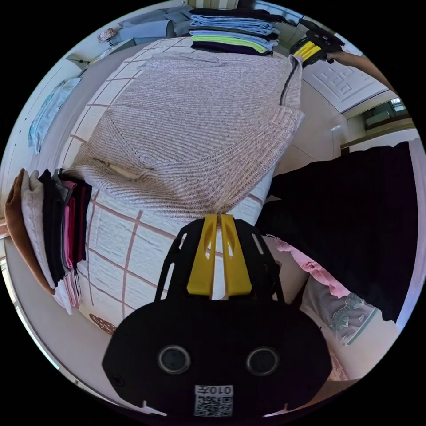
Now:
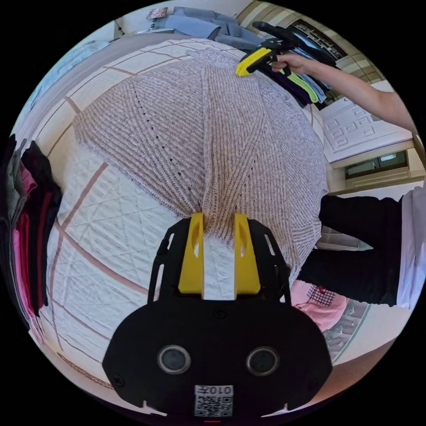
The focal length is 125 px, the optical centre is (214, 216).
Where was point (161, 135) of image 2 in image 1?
[127, 140]
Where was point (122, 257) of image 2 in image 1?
[121, 204]
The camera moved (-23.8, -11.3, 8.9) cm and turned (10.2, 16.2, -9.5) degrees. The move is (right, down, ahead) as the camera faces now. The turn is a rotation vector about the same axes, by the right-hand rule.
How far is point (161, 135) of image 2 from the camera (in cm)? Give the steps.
Same point in image 1: (127, 140)
Lens distortion: too large to triangulate
Depth ≈ 17.9 cm
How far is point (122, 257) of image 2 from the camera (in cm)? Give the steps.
Same point in image 1: (121, 204)
Lens distortion: too large to triangulate
Depth ≈ 16.6 cm
